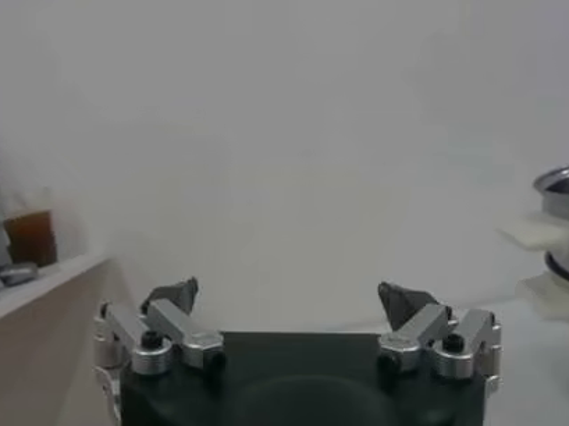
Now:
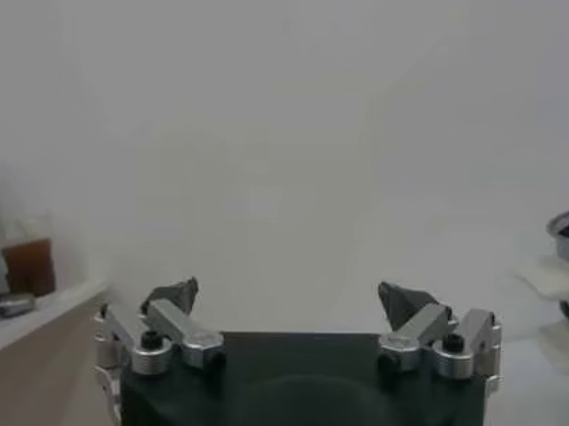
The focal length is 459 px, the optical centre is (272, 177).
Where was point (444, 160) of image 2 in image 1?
[437, 126]
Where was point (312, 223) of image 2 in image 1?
[307, 190]
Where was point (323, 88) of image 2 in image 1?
[316, 56]
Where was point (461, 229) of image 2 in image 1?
[453, 193]
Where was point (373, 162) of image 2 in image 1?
[367, 129]
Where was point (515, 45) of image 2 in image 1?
[507, 9]
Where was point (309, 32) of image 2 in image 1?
[302, 0]
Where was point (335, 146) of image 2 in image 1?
[330, 114]
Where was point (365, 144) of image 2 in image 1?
[358, 111]
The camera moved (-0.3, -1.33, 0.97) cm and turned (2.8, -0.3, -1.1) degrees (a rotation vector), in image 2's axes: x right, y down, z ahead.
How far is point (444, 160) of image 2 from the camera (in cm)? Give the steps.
In image 1: (437, 126)
Lens distortion: small
Corrected for the turn = (437, 126) rotated by (-2.8, 0.3, 1.1) degrees = (440, 152)
Parallax in y = 152 - 160 = -8 px, too small to triangulate
Depth ≈ 68.6 cm
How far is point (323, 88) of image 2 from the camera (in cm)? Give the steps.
In image 1: (316, 56)
Lens distortion: small
Corrected for the turn = (316, 56) rotated by (-2.8, 0.3, 1.1) degrees = (320, 81)
Parallax in y = 81 - 88 = -7 px, too small to triangulate
Depth ≈ 70.0 cm
